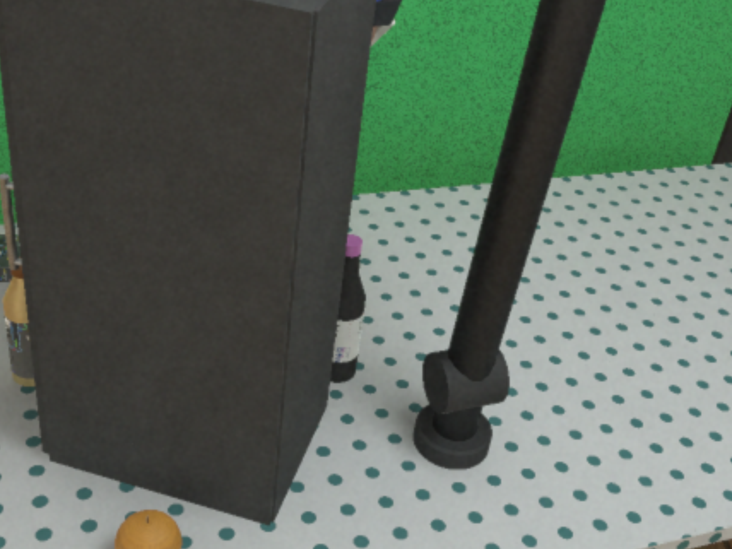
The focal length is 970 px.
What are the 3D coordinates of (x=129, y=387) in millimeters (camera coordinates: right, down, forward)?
(-275, 131, 1133)

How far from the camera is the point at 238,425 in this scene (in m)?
1.118

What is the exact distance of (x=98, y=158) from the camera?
96.6 centimetres

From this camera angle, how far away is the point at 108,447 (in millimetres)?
1200

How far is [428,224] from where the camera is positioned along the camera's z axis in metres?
1.814

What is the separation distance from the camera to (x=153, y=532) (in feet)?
3.572

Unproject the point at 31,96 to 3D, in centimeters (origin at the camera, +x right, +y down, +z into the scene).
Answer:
(-32.5, -17.3, 94.8)

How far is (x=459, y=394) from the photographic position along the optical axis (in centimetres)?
123.8

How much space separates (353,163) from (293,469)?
40.2 cm

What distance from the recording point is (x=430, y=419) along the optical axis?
1335 millimetres

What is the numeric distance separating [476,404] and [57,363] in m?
0.522

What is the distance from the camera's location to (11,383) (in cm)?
135.1

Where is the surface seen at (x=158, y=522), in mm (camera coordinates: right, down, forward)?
(-234, 280, 1100)

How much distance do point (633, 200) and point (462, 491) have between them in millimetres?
920

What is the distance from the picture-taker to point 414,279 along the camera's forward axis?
166.4cm
